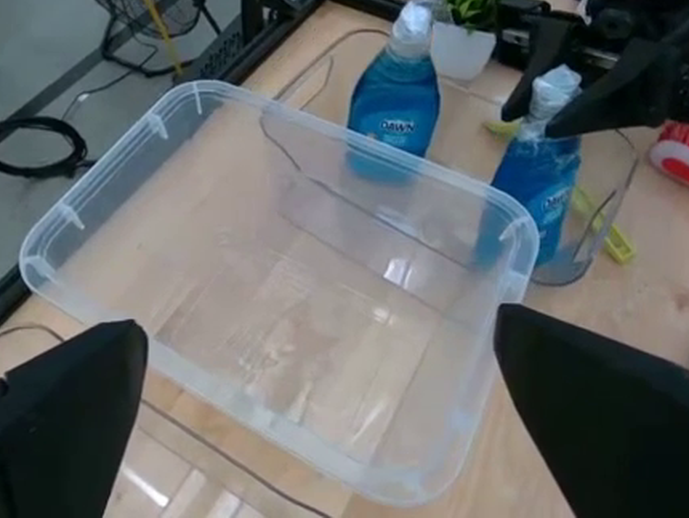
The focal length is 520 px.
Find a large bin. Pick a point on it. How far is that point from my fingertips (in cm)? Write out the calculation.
Where the fingertips would meet: at (316, 325), depth ≈ 11.0 cm
Large bin: at (281, 310), depth ≈ 42.7 cm
Ahead = object depth − fingertip depth = 42.7 − 11.0 = 31.7 cm
Right of the fingertips ≈ 0.0 cm
Down from the fingertips ≈ 4.3 cm
Straight-line distance = √(ahead² + right² + down²) = √(31.7² + 0.0² + 4.3²) = 32.0 cm
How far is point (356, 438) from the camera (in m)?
0.370
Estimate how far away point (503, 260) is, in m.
0.298
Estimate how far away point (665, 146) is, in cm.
48.2
